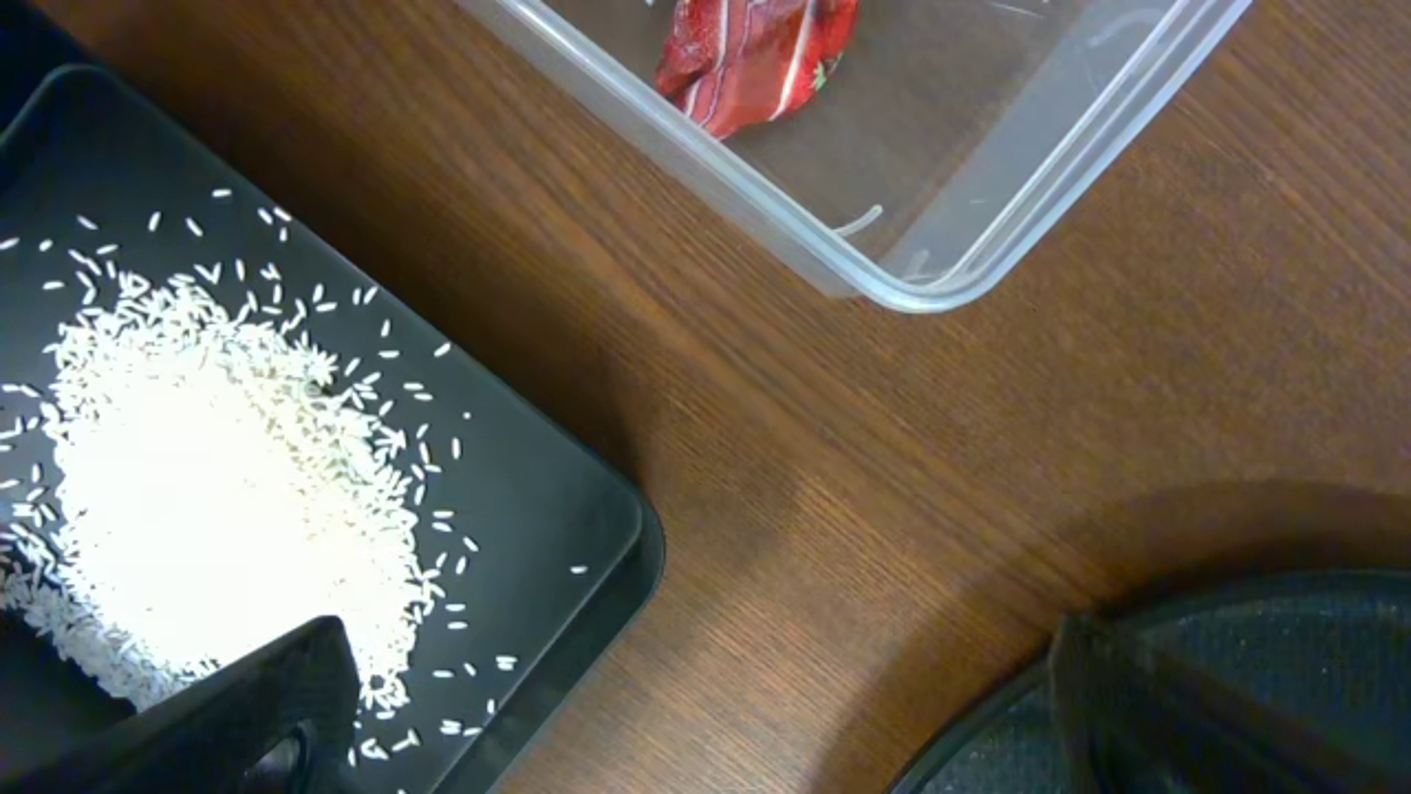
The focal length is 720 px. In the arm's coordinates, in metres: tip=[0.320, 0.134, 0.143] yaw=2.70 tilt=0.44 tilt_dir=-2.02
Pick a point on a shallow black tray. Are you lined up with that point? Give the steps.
Shallow black tray: at (100, 162)
Spot straight below the gripper: (703, 488)
Error right in the image ≈ -0.202 m
Error up in the image ≈ 0.108 m
Image right, in the arm's axes = (cos(yaw), sin(yaw)) = (cos(2.70), sin(2.70)) = (-0.904, 0.427)
Image up, in the arm's axes = (-sin(yaw), cos(yaw)) = (-0.427, -0.904)
Move = error right × image right + error up × image up = -0.202 × (-0.904, 0.427) + 0.108 × (-0.427, -0.904) = (0.136, -0.184) m
Goal = tip + move = (0.320, 0.134) + (0.136, -0.184) = (0.456, -0.050) m
Distance to move = √(0.136² + (-0.184)²) = 0.229 m
Lined up (within 0.02 m)? 0.229 ≥ 0.02, so no
